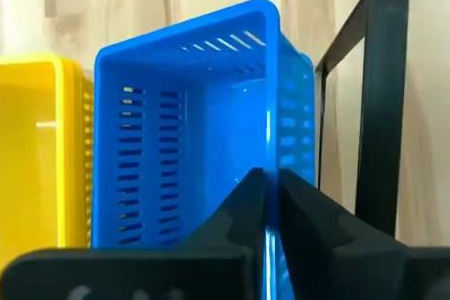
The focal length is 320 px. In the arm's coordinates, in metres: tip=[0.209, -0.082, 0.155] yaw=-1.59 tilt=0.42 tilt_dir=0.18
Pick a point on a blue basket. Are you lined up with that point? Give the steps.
Blue basket: pixel (203, 90)
Spot straight below the gripper: (272, 159)
Offset right in the picture ~ -0.047 m
Offset up in the picture ~ 0.052 m
Picture right, in the arm's axes = (cos(yaw), sin(yaw)) = (cos(-1.59), sin(-1.59)) = (-0.019, -1.000)
Picture up, in the arm's axes = (-sin(yaw), cos(yaw)) = (1.000, -0.019)
Move = offset right * picture right + offset up * picture up = -0.047 * (-0.019, -1.000) + 0.052 * (1.000, -0.019) = (0.053, 0.046) m
Target = tip + move = (0.209, -0.082) + (0.053, 0.046) = (0.262, -0.036) m
Length of the move = sqrt(0.053**2 + 0.046**2) = 0.070 m
Lined up (within 0.02 m)? 0.070 >= 0.02, so no
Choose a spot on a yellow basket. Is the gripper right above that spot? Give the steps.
Yellow basket: pixel (10, 103)
Spot straight below the gripper: (272, 159)
Offset right in the picture ~ -0.231 m
Offset up in the picture ~ 0.053 m
Picture right, in the arm's axes = (cos(yaw), sin(yaw)) = (cos(-1.59), sin(-1.59)) = (-0.019, -1.000)
Picture up, in the arm's axes = (-sin(yaw), cos(yaw)) = (1.000, -0.019)
Move = offset right * picture right + offset up * picture up = -0.231 * (-0.019, -1.000) + 0.053 * (1.000, -0.019) = (0.057, 0.230) m
Target = tip + move = (0.209, -0.082) + (0.057, 0.230) = (0.266, 0.148) m
Length of the move = sqrt(0.057**2 + 0.230**2) = 0.237 m
Lined up (within 0.02 m)? 0.237 >= 0.02, so no
